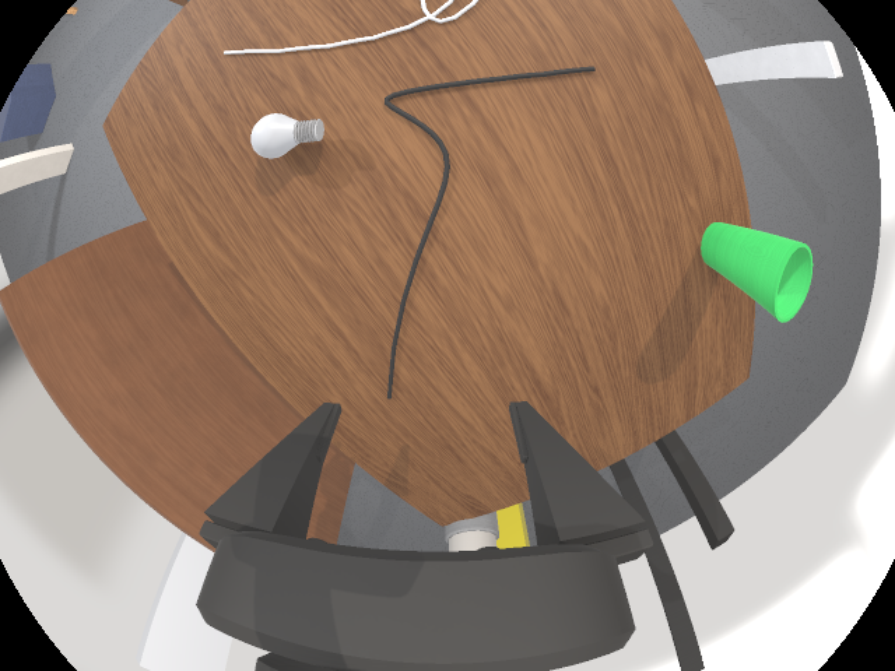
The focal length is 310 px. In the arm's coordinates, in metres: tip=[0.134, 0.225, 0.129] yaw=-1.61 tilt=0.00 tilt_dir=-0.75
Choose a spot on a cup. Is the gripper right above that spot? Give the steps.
Cup: at (761, 266)
Going straight down, the gripper lands at: (433, 282)
Gap right in the image ≈ 0.250 m
Gap up in the image ≈ 0.053 m
Image right, in the arm's axes = (cos(yaw), sin(yaw)) = (cos(-1.61), sin(-1.61)) = (-0.039, -0.999)
Image up, in the arm's axes = (-sin(yaw), cos(yaw)) = (0.999, -0.039)
Move = gap right × image right + gap up × image up = 0.250 × (-0.039, -0.999) + 0.053 × (0.999, -0.039) = (0.043, -0.252) m
Goal = tip + move = (0.134, 0.225) + (0.043, -0.252) = (0.177, -0.027) m
Length of the move = √(0.043² + (-0.252)²) = 0.256 m
Lined up (within 0.02 m)? 0.256 ≥ 0.02, so no
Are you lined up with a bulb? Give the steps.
Bulb: at (283, 134)
Going straight down, the gripper lands at: (433, 282)
Gap right in the image ≈ -0.098 m
Gap up in the image ≈ 0.125 m
Image right, in the arm's axes = (cos(yaw), sin(yaw)) = (cos(-1.61), sin(-1.61)) = (-0.039, -0.999)
Image up, in the arm's axes = (-sin(yaw), cos(yaw)) = (0.999, -0.039)
Move = gap right × image right + gap up × image up = -0.098 × (-0.039, -0.999) + 0.125 × (0.999, -0.039) = (0.129, 0.093) m
Goal = tip + move = (0.134, 0.225) + (0.129, 0.093) = (0.263, 0.318) m
Length of the move = √(0.129² + 0.093²) = 0.159 m
Lined up (within 0.02 m)? 0.159 ≥ 0.02, so no
